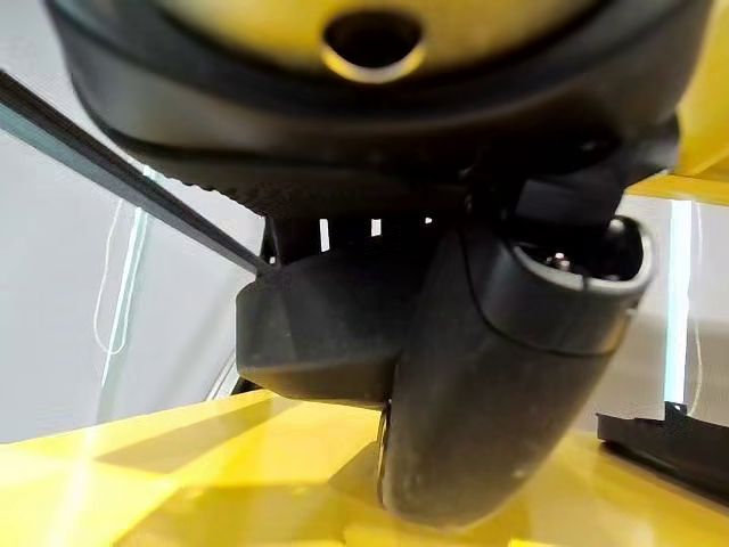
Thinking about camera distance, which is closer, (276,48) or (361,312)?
(276,48)

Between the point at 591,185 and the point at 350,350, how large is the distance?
0.06 meters

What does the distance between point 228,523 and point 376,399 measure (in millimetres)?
51

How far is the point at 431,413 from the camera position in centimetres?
7.2

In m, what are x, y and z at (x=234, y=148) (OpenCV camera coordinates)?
(-0.023, -0.022, 0.054)

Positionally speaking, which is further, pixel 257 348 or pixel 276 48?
pixel 257 348

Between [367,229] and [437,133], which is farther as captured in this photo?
[367,229]

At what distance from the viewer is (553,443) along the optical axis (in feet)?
0.24

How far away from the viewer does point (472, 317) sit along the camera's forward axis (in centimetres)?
6.1

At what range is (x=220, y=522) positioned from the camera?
0.295 feet

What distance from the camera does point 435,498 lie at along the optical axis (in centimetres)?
8.2

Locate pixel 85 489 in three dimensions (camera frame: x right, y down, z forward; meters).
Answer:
(-0.087, 0.060, 0.101)

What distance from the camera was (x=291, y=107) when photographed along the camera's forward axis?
0.05 meters

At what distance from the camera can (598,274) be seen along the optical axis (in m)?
0.06

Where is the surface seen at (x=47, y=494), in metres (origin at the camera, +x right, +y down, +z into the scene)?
(-0.095, 0.059, 0.096)

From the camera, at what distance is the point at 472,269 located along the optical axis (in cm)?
6.1

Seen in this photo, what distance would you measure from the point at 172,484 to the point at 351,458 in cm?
5.9

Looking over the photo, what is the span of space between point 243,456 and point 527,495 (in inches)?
4.19

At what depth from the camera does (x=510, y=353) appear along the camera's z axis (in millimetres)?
61

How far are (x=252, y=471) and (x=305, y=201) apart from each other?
98 millimetres

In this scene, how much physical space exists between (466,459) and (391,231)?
0.05m
